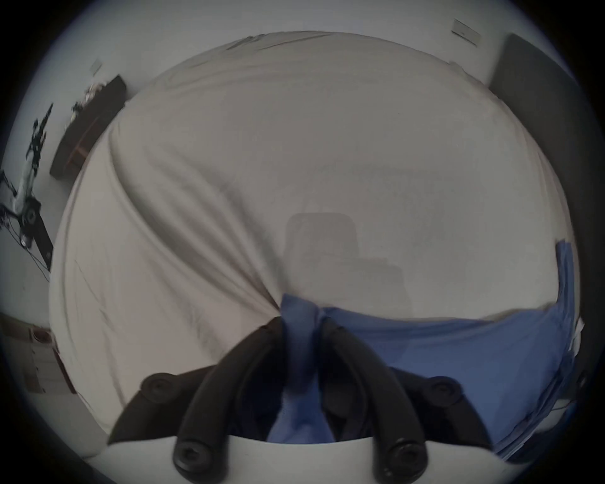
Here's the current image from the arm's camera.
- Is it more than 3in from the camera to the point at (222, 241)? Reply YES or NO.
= YES.
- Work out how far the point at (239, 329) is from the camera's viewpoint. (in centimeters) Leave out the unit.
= 10.9
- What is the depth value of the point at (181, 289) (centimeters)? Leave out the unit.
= 11.9
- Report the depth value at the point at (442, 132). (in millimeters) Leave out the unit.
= 156
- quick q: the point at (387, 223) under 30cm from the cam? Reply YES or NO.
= YES.
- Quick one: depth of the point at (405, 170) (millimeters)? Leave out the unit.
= 138
